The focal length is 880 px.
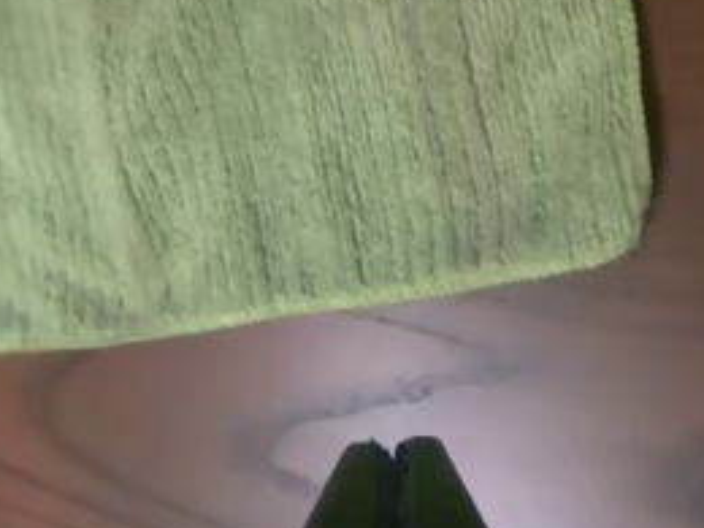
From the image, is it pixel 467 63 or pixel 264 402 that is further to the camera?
pixel 264 402

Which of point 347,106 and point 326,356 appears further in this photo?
point 326,356

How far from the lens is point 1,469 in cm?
36.2

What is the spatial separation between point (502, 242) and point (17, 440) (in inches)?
8.45

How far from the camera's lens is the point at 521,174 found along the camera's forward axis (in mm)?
250

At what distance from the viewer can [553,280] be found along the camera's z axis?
0.252 meters

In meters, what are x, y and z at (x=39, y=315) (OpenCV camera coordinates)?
(-0.118, 0.019, 0.339)

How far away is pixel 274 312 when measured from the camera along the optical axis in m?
0.294

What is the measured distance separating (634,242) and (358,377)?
9.8cm

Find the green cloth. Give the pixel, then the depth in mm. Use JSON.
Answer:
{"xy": [231, 1], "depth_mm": 279}

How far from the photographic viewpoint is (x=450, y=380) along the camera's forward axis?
272mm

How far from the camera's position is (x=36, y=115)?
0.322 m

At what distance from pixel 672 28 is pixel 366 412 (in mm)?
149

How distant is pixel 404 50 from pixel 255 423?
0.136 metres

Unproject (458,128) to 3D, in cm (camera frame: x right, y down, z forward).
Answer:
(3.2, -4.0, 25.5)

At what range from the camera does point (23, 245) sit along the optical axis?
0.336 m

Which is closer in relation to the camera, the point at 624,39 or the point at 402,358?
the point at 624,39

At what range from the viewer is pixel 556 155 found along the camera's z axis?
244mm
